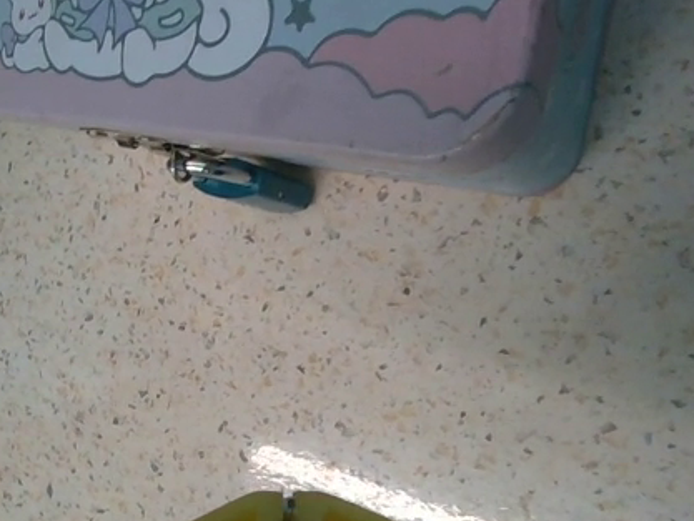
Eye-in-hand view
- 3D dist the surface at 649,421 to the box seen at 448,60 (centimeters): 10.1
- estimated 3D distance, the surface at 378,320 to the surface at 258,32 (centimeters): 9.2
